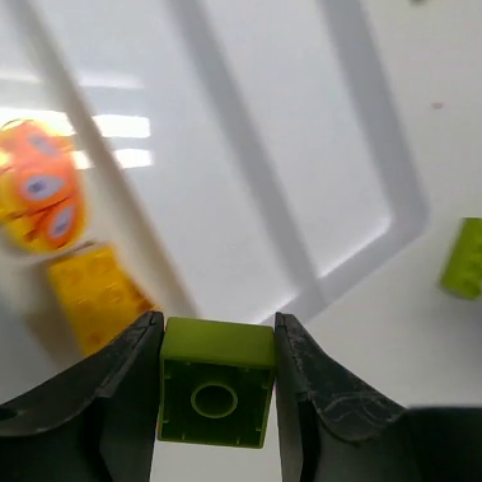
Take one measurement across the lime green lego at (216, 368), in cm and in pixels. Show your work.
Real size ≈ 3.5 cm
Edge pixels: (210, 444), (221, 322)
Size in pixels = sqrt((221 - 210)^2 + (444 - 322)^2) = 122 px
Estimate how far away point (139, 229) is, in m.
0.287
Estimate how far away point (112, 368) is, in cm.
9.8
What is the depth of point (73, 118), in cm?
26.3
